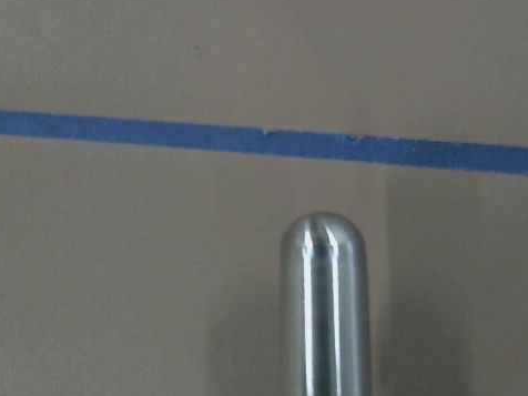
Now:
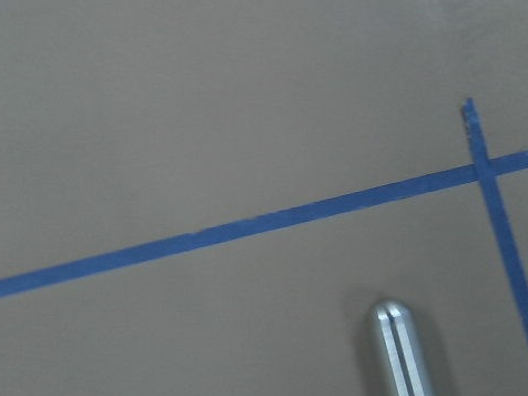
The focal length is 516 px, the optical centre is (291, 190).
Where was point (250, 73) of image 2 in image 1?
out of view
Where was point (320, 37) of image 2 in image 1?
out of view
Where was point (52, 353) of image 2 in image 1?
out of view
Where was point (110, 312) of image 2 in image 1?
[6, 168]
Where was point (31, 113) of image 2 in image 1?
out of view
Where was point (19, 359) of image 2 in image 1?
out of view
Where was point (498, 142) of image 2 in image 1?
out of view
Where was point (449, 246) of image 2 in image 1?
out of view
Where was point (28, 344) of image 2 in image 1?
out of view
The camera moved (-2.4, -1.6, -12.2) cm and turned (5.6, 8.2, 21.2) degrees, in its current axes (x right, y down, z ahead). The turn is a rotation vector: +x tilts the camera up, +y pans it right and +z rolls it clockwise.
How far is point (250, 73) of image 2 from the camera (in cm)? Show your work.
In image 1: out of view, so can't triangulate
Depth ≈ 31.8 cm
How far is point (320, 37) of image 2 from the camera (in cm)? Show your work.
In image 1: out of view, so can't triangulate
Depth ≈ 32.0 cm
